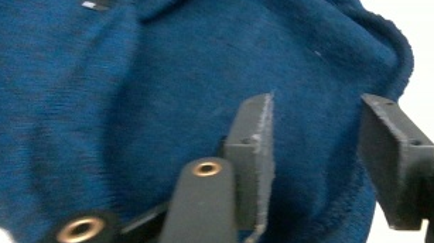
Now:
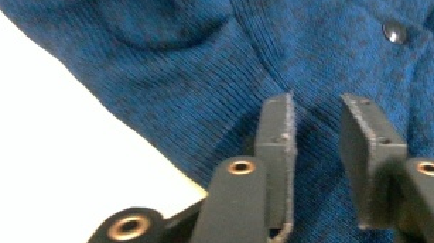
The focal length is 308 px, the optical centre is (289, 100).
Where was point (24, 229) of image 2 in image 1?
out of view
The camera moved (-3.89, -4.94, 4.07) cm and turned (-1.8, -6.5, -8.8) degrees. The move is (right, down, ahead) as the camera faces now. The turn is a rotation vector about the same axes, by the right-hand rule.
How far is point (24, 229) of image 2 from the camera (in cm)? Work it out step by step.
Match in image 1: out of view, so can't triangulate
Depth ~ 9.6 cm
